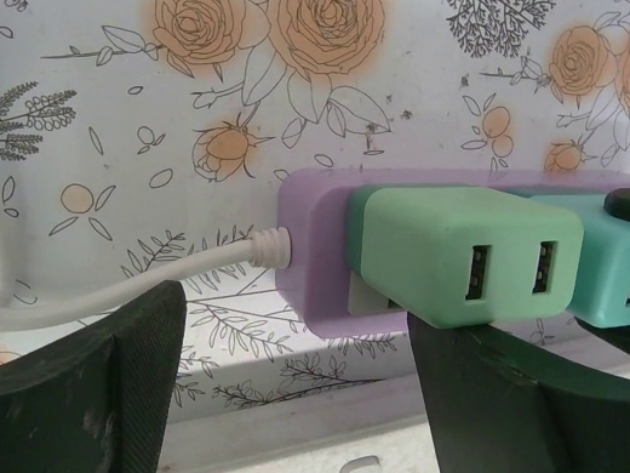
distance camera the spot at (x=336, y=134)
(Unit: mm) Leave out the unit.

164

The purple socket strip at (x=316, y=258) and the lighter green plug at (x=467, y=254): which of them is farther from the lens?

purple socket strip

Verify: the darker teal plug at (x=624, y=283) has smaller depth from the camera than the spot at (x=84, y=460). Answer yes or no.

no

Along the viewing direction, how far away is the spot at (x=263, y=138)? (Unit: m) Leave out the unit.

0.156

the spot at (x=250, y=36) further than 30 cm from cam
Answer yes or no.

no

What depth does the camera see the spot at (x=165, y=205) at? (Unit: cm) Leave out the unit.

15.0

